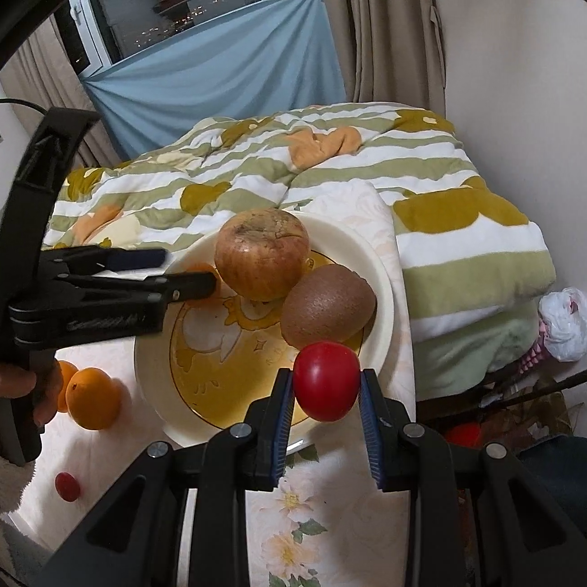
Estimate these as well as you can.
Identify which is larger in the physical world, the red fruit at (327, 371) or the kiwi.
kiwi
In comparison to the red fruit at (327, 371), how is the kiwi placed relative to the camera: closer or farther?
farther
